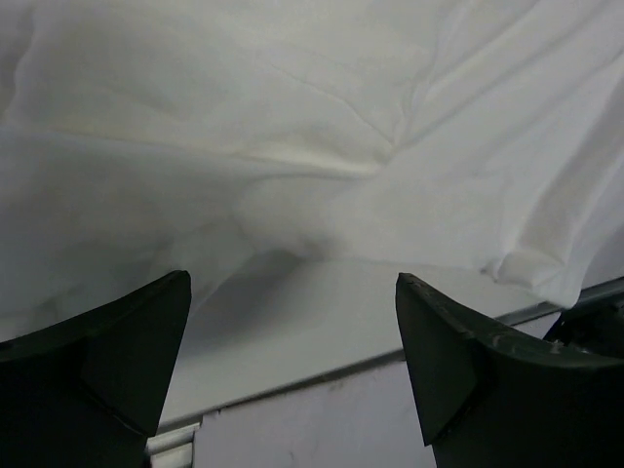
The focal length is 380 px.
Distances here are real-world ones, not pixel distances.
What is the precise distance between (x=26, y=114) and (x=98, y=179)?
1.03 inches

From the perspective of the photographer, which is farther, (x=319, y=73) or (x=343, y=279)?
(x=343, y=279)

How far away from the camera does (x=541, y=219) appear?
0.890 feet

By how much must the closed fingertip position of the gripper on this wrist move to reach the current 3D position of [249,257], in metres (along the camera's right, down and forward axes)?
(-0.019, -0.008, 0.020)

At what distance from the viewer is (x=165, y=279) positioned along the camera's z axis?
0.133 meters

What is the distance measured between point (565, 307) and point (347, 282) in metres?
0.289

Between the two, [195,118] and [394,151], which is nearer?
[195,118]

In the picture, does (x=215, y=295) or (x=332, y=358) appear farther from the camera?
(x=332, y=358)

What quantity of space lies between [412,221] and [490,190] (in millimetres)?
58

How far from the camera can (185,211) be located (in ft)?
0.471

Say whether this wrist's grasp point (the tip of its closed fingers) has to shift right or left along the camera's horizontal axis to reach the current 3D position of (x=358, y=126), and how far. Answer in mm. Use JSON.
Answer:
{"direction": "right", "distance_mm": 28}

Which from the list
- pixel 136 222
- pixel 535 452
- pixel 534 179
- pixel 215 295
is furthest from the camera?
pixel 534 179

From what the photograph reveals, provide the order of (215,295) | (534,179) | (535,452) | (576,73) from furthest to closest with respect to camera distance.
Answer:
(534,179)
(576,73)
(215,295)
(535,452)

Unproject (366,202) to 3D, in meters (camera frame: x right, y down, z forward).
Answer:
(0.029, -0.017, 0.184)

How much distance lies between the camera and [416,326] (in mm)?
120

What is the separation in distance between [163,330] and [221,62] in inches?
3.44

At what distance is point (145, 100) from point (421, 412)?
5.03 inches

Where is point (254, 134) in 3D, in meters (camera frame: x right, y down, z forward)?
(-0.018, -0.038, 0.140)

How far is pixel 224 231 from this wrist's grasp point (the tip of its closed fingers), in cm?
3.4

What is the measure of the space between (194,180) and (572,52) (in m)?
0.200

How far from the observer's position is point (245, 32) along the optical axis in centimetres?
12.0

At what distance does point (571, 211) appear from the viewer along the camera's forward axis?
274 mm

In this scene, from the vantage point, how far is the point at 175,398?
0.654 ft

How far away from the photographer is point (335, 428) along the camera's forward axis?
0.300m

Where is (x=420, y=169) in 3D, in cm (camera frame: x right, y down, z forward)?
(5.7, -3.4, 18.8)

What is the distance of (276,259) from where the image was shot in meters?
0.178

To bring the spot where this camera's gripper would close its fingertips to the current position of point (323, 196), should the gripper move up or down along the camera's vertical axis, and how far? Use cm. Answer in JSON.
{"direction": "up", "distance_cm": 3.5}
